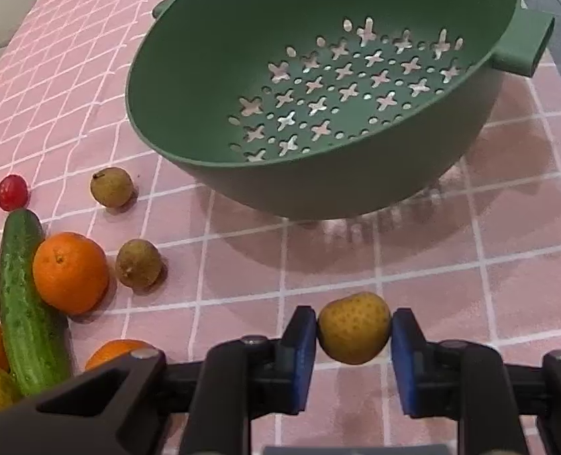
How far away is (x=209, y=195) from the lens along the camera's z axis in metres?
0.296

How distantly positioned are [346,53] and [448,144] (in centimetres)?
14.9

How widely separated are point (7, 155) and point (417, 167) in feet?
1.335

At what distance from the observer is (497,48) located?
0.526 ft

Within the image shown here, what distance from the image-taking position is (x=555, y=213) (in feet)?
0.679

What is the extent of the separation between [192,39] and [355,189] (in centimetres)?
15.6

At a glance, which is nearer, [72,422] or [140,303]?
[72,422]

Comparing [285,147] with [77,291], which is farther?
[285,147]

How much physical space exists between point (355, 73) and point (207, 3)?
0.103 meters

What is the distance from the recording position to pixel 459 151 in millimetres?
204

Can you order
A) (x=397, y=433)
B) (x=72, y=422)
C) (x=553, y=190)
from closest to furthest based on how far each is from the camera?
(x=72, y=422)
(x=397, y=433)
(x=553, y=190)

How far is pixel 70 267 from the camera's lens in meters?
0.263

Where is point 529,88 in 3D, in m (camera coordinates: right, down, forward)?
(0.136, -0.077, 0.248)

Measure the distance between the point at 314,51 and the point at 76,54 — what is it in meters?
0.303

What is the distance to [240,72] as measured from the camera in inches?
12.32

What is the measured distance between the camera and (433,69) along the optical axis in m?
0.281

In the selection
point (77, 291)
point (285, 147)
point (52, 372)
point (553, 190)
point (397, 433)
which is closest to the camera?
point (397, 433)

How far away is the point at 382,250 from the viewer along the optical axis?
0.234m

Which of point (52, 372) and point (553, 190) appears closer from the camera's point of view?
point (553, 190)

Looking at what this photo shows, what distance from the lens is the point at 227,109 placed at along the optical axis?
1.003 ft

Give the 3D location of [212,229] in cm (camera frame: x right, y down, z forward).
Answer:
(-3.8, 0.1, 28.2)

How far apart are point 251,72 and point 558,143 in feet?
0.635

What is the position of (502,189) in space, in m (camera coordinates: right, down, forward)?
(0.106, -0.018, 0.224)
